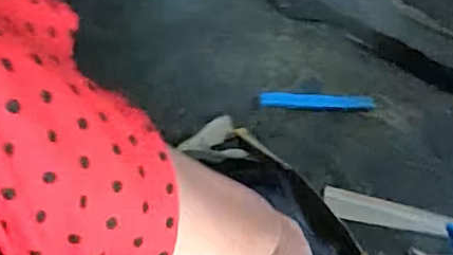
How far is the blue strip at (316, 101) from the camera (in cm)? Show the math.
Edge pixels: (257, 99), (375, 105)
Physical size ≈ 21.9 cm
Apparent size = √((375 − 257)² + (105 − 99)²) = 118 px
Focal length ≈ 620 px
Distance = focal length × physical size / apparent size = 620 × 21.9 / 118 = 115.1 cm
